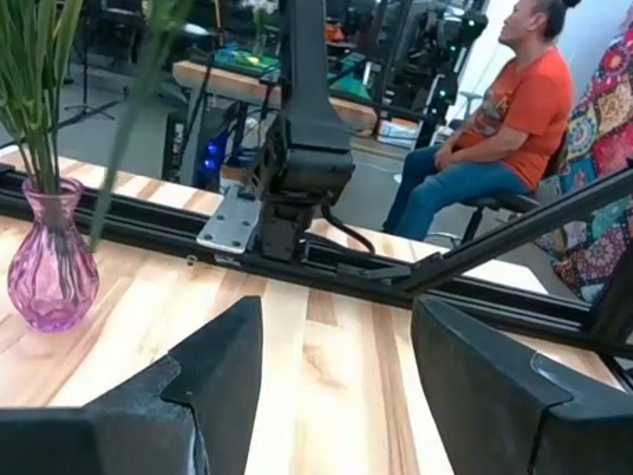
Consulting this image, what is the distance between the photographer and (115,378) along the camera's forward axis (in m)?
0.30

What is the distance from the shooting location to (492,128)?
1934 mm

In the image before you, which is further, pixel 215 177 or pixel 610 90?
pixel 610 90

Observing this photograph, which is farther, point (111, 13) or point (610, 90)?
point (111, 13)

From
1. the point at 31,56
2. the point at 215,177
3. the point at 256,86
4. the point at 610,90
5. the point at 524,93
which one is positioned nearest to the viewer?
the point at 31,56

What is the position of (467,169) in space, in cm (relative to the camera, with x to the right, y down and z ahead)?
(62.3, -28.1, 188.7)

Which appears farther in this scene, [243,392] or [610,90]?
[610,90]

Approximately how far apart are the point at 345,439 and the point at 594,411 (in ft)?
0.90

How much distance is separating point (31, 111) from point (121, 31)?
12.726 ft

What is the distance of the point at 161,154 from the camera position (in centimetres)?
286.1

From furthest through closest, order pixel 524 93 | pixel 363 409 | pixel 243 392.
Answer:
pixel 524 93, pixel 363 409, pixel 243 392

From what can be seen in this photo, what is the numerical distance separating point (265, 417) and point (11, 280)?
20.1 cm

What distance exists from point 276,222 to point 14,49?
271 mm

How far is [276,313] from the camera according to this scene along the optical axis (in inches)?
16.39

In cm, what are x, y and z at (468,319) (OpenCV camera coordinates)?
(3.1, 1.7, 9.3)

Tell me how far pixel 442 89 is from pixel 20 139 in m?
2.41

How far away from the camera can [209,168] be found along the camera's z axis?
6.539ft

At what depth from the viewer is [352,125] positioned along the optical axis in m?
1.65

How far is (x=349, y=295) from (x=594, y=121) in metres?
3.26

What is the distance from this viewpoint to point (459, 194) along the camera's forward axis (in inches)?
74.64

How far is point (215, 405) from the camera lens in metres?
0.07

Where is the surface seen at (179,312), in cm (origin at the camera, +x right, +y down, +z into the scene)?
(-11.9, 6.5, 38.2)

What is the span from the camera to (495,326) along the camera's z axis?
0.49 m
